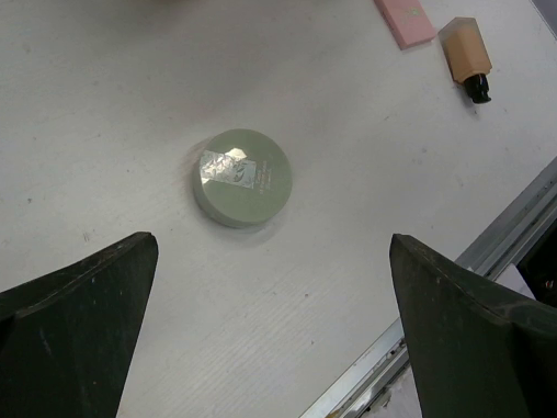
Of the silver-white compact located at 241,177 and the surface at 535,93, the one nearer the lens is the silver-white compact located at 241,177.
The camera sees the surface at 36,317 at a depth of 83 millimeters.
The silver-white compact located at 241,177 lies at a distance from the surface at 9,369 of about 263 millimeters.
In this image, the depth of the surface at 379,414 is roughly 350 millimeters.
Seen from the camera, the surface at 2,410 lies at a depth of 74 millimeters.
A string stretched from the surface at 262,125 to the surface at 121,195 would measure 135 millimeters.
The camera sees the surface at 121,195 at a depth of 324 millimeters.
